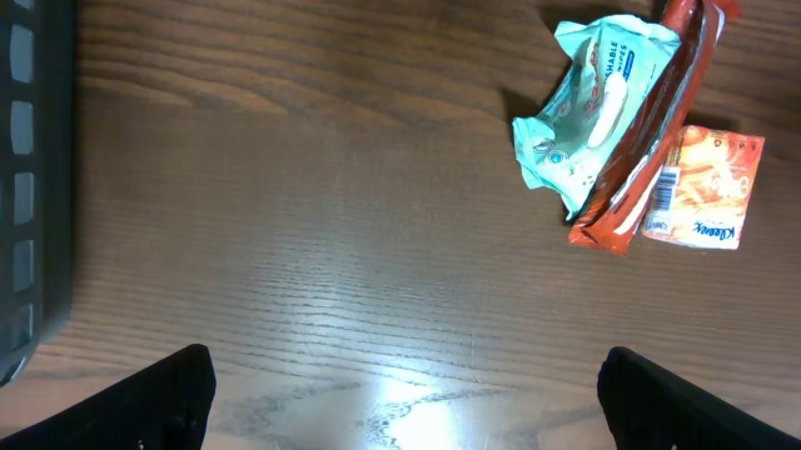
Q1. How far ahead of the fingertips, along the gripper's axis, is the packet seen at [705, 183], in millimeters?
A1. The packet seen at [705, 183] lies ahead of the gripper tips, along the gripper axis, by 166mm.

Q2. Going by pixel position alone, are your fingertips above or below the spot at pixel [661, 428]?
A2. In the picture, the fingertips are above the spot at pixel [661, 428].

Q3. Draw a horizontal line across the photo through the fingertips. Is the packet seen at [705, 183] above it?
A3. Yes.

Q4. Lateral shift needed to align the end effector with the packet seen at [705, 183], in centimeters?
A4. In the left-right direction, the packet seen at [705, 183] is displaced from the claw by 18.8cm to the right.

